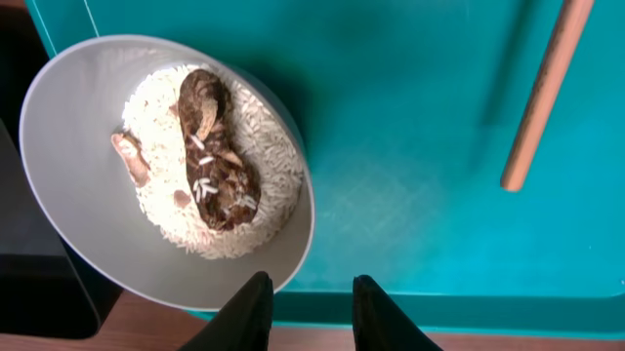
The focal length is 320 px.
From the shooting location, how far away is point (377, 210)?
166 mm

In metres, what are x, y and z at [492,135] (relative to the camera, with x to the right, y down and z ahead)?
(0.080, -0.019, 0.141)

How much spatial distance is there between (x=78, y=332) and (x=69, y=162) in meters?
0.11

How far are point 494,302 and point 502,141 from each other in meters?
0.10

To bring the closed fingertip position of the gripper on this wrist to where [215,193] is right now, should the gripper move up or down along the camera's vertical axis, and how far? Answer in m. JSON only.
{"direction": "up", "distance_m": 0.027}

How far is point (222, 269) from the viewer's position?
16.1cm

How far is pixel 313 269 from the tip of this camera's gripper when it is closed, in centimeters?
9.7

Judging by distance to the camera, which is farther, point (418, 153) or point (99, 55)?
point (418, 153)

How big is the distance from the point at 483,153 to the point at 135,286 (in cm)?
17.5

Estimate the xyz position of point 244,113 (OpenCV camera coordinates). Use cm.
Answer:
(-3.0, -2.8, 14.0)

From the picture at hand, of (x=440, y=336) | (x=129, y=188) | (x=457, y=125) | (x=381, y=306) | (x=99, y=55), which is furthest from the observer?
(x=440, y=336)

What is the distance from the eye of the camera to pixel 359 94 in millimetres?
141

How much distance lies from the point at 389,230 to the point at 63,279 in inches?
9.22

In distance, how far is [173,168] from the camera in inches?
5.92

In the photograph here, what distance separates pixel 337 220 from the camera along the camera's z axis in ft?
0.56

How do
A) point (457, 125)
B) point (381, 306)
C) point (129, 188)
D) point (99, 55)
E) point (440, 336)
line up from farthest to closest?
point (440, 336), point (129, 188), point (457, 125), point (99, 55), point (381, 306)

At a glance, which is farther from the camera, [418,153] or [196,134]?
[418,153]

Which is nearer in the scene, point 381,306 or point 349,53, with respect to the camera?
point 381,306

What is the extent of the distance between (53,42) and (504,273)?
0.811 ft

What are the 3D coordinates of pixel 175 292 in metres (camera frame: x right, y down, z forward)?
(-0.067, 0.057, 0.153)

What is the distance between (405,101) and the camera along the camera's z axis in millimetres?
140

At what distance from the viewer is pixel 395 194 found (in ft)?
0.53

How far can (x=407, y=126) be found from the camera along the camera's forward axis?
145 mm

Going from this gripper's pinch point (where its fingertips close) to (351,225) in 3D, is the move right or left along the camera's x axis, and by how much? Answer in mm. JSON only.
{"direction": "right", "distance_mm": 21}

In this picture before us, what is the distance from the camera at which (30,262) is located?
8.92 inches

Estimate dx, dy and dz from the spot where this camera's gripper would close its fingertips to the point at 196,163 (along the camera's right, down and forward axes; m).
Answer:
(-0.047, -0.039, 0.034)

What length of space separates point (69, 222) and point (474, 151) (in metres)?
0.19
